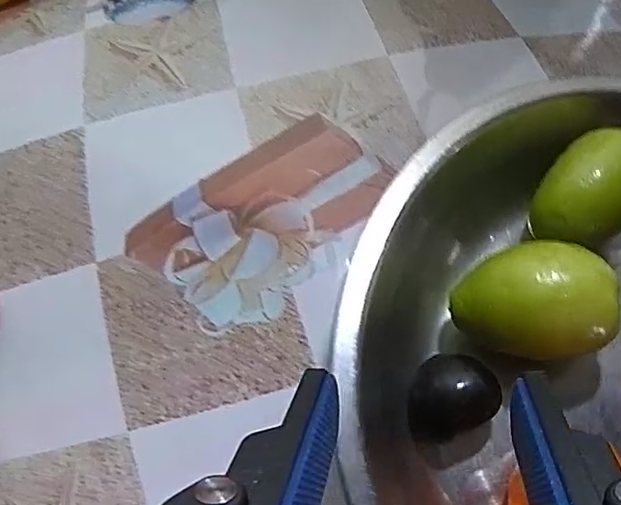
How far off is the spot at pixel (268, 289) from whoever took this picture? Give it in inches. 7.6
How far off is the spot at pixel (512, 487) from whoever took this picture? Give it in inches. 5.8
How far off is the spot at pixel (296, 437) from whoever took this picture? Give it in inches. 3.9
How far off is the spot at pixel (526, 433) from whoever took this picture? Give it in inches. 3.8
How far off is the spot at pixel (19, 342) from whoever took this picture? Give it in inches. 7.3
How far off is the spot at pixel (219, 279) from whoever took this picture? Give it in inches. 7.6
